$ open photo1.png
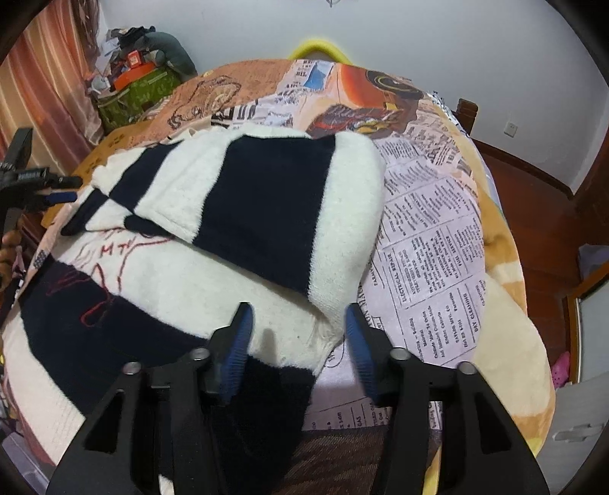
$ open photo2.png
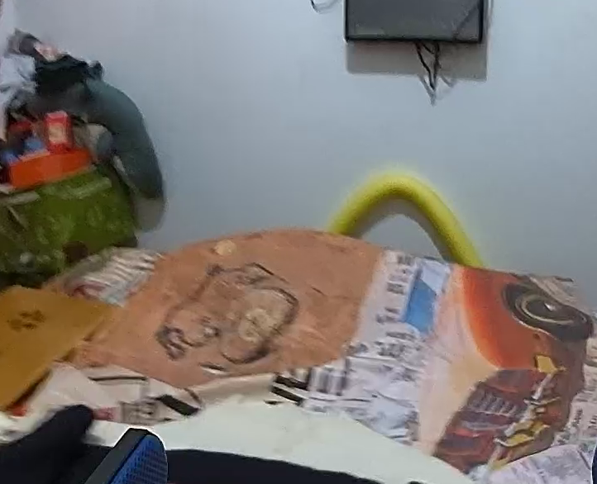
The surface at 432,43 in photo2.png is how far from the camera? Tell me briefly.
Maybe 1383 mm.
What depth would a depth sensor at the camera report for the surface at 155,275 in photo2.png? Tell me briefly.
Somewhere near 896 mm.
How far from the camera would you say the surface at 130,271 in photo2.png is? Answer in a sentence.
It's about 1142 mm away.
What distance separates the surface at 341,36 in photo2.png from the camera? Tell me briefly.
Close to 1481 mm.
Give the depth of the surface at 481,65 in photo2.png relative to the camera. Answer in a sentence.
I'd estimate 1363 mm.
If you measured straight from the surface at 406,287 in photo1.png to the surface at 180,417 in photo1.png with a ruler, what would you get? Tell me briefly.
151 mm or so.
